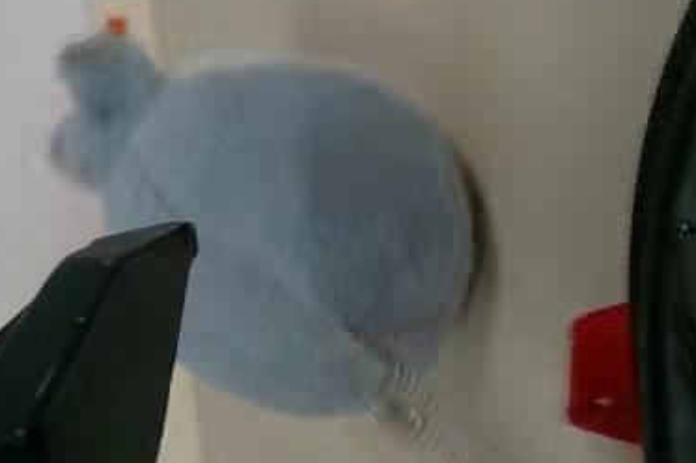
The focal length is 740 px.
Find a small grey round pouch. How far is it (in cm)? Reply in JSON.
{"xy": [284, 230], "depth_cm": 13.2}
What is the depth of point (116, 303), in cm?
7.5
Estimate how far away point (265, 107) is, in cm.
13.7
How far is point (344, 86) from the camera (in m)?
0.137
